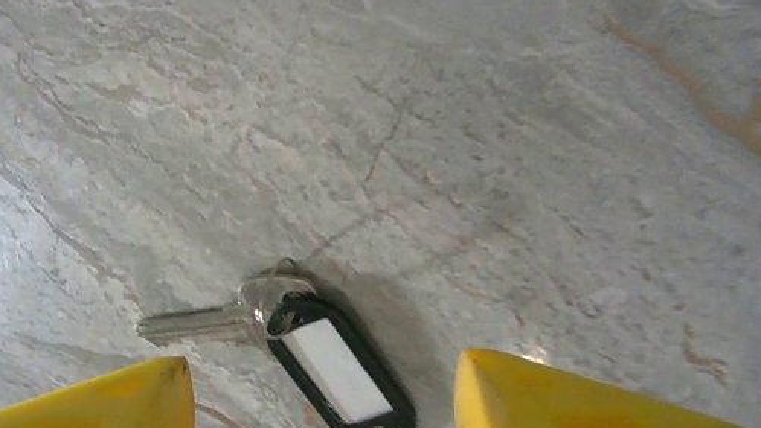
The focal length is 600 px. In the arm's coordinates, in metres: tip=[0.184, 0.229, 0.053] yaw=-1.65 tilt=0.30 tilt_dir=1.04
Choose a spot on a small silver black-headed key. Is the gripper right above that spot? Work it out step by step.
Small silver black-headed key: pixel (301, 343)
Where the gripper would land: (373, 262)
Error right in the picture ≈ -0.018 m
Error up in the picture ≈ -0.024 m
Picture right, in the arm's axes = (cos(yaw), sin(yaw)) = (cos(-1.65), sin(-1.65)) = (-0.079, -0.997)
Picture up, in the arm's axes = (-sin(yaw), cos(yaw)) = (0.997, -0.079)
Move = error right × picture right + error up × picture up = -0.018 × (-0.079, -0.997) + (-0.024) × (0.997, -0.079) = (-0.023, 0.020) m
New position = tip + move = (0.184, 0.229) + (-0.023, 0.020) = (0.161, 0.249) m
Length of the move = √((-0.023)² + 0.020²) = 0.030 m
Lined up (within 0.02 m)? 0.030 ≥ 0.02, so no
